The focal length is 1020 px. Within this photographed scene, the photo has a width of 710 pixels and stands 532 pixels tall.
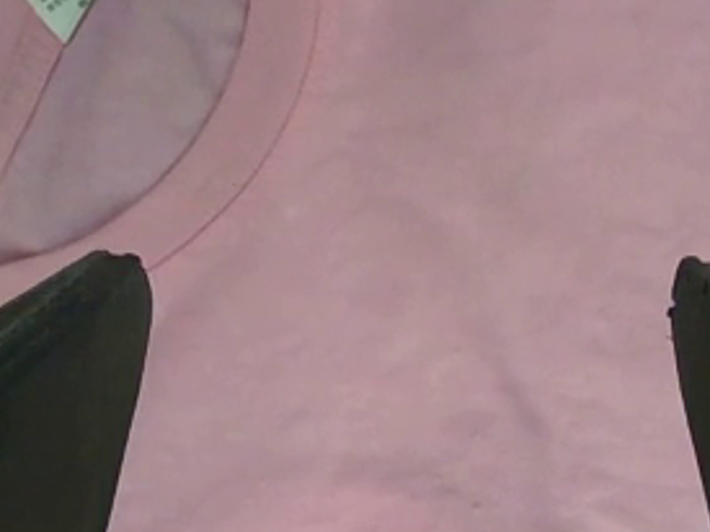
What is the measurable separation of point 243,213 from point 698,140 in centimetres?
13.0

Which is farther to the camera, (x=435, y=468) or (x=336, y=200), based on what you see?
(x=435, y=468)

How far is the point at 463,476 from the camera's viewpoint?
303mm

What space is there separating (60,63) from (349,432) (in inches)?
5.06

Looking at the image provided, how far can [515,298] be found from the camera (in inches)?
11.46

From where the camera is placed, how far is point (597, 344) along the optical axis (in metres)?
0.297

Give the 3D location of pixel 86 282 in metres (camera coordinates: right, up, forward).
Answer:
(-0.033, -0.002, 0.131)

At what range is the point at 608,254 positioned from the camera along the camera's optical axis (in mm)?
290

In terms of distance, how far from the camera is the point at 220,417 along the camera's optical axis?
291mm

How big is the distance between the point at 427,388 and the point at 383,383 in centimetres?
1.3

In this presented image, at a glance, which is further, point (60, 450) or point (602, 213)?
point (602, 213)

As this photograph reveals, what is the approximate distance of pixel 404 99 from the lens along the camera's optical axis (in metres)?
0.274

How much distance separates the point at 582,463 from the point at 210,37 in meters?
0.165

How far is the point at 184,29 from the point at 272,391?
0.102 metres

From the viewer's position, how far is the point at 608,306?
29.4cm

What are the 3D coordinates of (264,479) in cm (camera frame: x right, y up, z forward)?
(-2.5, -5.9, 29.7)

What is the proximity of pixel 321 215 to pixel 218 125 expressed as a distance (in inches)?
1.46

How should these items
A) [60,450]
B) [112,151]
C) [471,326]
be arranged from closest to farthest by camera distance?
1. [60,450]
2. [112,151]
3. [471,326]

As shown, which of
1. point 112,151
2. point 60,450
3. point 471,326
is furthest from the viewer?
point 471,326

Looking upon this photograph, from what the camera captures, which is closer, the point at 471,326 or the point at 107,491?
the point at 107,491

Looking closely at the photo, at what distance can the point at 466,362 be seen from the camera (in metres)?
0.295

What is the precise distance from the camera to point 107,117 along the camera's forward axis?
269mm

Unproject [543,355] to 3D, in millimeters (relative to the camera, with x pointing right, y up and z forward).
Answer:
(55, -26, 296)
